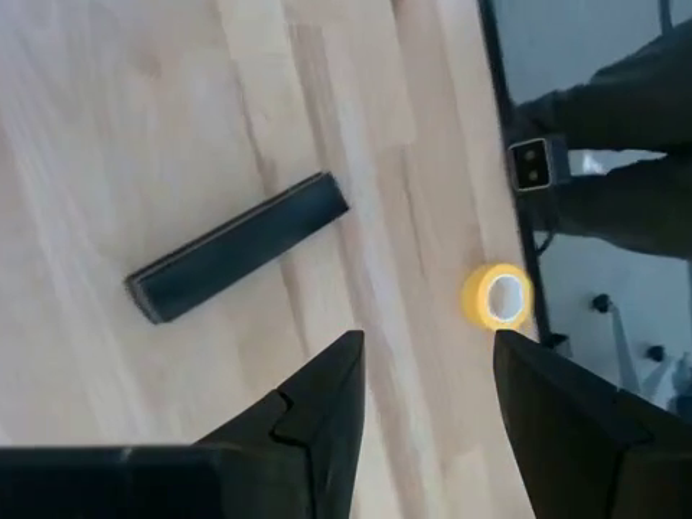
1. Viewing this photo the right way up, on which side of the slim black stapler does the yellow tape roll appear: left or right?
right
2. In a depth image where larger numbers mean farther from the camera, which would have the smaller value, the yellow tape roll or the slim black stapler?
the slim black stapler
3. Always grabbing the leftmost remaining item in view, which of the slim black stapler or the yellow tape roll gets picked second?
the yellow tape roll
